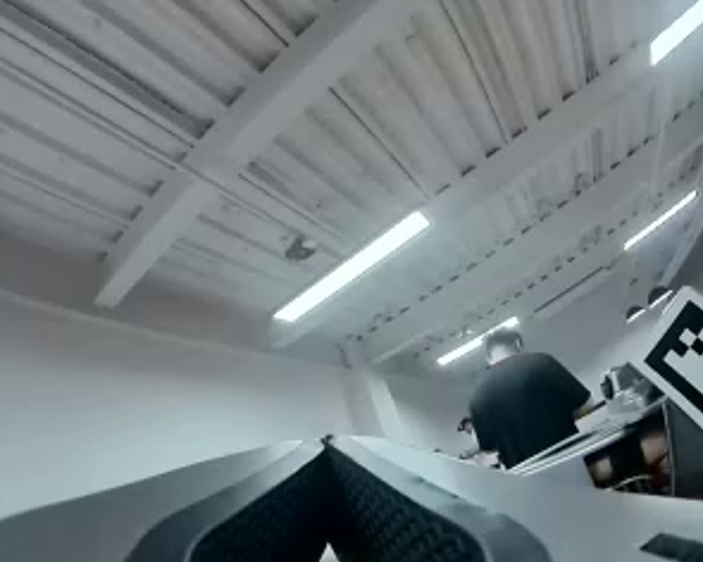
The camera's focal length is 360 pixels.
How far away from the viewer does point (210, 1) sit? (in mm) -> The depth is 1152 millimeters.
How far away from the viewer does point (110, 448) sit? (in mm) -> The depth is 1730 millimeters.
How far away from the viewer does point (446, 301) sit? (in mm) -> The depth is 3934 millimeters.
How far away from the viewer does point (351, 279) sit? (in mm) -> The depth is 2106 millimeters.
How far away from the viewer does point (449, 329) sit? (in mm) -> The depth is 4916 millimeters.
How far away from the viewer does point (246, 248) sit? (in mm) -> The depth is 2447 millimeters.
